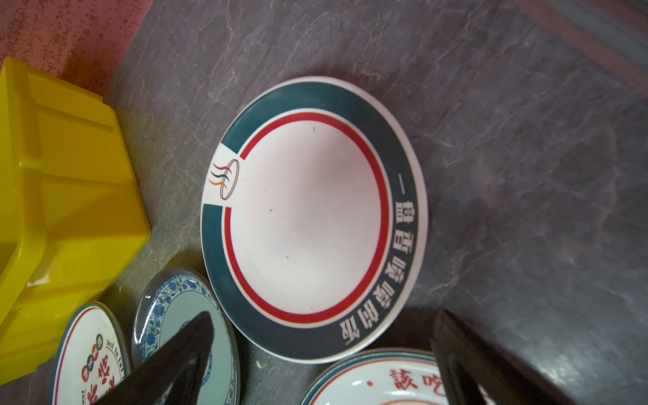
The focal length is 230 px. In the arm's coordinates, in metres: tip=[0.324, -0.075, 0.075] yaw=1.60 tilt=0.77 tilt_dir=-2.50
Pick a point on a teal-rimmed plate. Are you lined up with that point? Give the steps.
Teal-rimmed plate: pixel (314, 218)
Spot straight below the gripper: (361, 294)
Offset right in the image ≈ -0.037 m
Offset up in the image ≈ 0.045 m
Image right, in the arm's axes = (cos(yaw), sin(yaw)) = (cos(1.60), sin(1.60)) = (-0.029, 1.000)
Image up, in the arm's axes = (-sin(yaw), cos(yaw)) = (-1.000, -0.029)
Move = offset right * image right + offset up * image up = -0.037 * (-0.029, 1.000) + 0.045 * (-1.000, -0.029) = (-0.044, -0.038) m
Target = tip + move = (0.324, -0.075) + (-0.044, -0.038) = (0.280, -0.113) m
Distance to move = sqrt((-0.044)^2 + (-0.038)^2) = 0.058 m
Lined up (within 0.02 m)? 0.058 >= 0.02, so no
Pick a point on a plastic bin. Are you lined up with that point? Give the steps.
Plastic bin: pixel (75, 231)
Spot straight below the gripper: (361, 294)
Offset right in the image ≈ -0.247 m
Offset up in the image ≈ 0.037 m
Image right, in the arm's axes = (cos(yaw), sin(yaw)) = (cos(1.60), sin(1.60)) = (-0.029, 1.000)
Image up, in the arm's axes = (-sin(yaw), cos(yaw)) = (-1.000, -0.029)
Move = offset right * image right + offset up * image up = -0.247 * (-0.029, 1.000) + 0.037 * (-1.000, -0.029) = (-0.030, -0.248) m
Target = tip + move = (0.324, -0.075) + (-0.030, -0.248) = (0.294, -0.323) m
Distance to move = sqrt((-0.030)^2 + (-0.248)^2) = 0.250 m
Lined up (within 0.02 m)? 0.250 >= 0.02, so no
